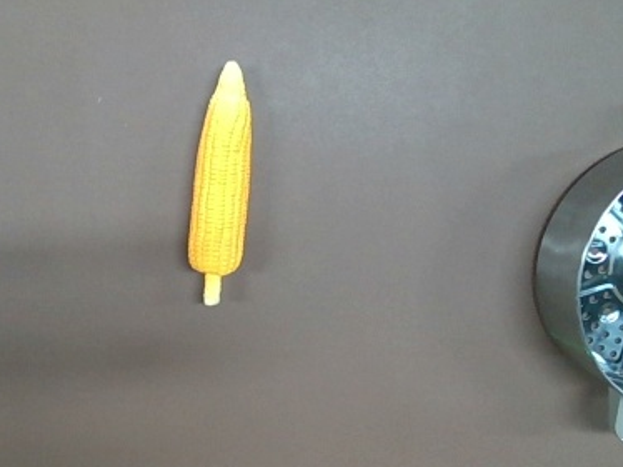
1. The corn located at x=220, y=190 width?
4.9 centimeters.
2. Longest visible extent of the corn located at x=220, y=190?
21.5 centimeters.
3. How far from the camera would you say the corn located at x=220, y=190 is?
55.0 centimeters.
